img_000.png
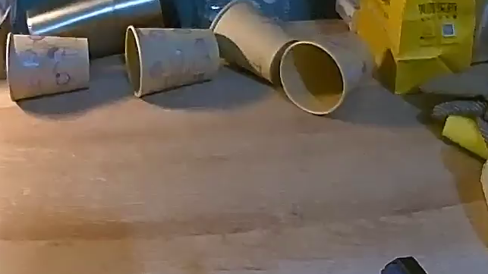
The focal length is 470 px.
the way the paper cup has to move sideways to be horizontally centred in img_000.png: right.
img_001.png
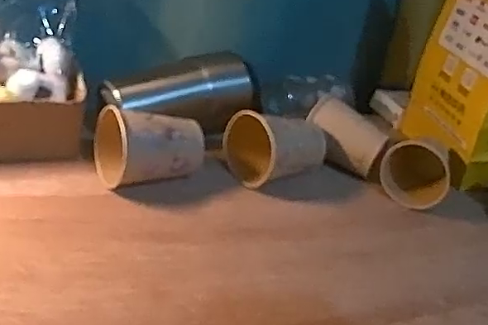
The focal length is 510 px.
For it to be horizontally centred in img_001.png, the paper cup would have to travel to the right.
